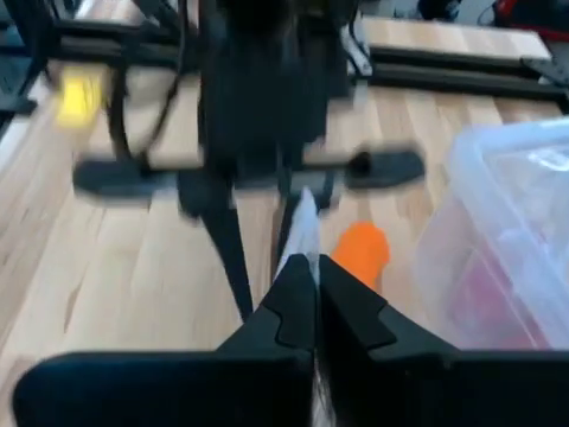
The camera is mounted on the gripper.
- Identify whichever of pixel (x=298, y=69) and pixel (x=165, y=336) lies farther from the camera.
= pixel (x=165, y=336)
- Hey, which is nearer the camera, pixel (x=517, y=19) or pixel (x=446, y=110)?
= pixel (x=446, y=110)
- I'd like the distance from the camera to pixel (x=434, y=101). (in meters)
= 0.542
